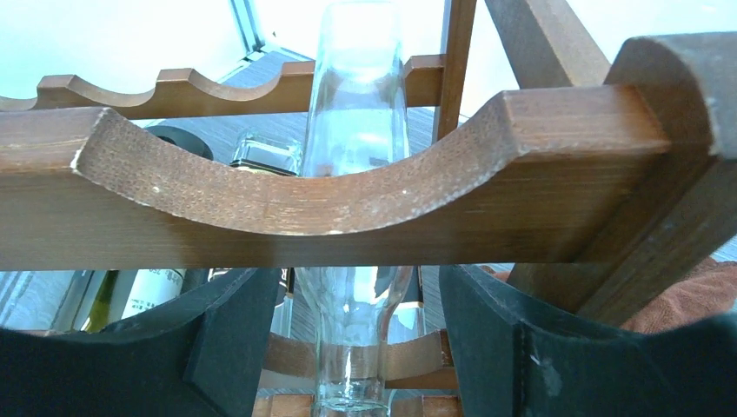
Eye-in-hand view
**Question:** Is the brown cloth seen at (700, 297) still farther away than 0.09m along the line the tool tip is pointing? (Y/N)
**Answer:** N

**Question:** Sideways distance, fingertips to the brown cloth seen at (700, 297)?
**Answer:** Around 0.234m to the right.

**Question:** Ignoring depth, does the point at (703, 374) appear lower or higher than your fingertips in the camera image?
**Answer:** In the camera image, the point at (703, 374) appears lower than the fingertips.

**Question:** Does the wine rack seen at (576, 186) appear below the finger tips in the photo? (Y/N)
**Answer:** N.

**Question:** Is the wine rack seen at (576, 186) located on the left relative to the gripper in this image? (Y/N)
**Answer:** N

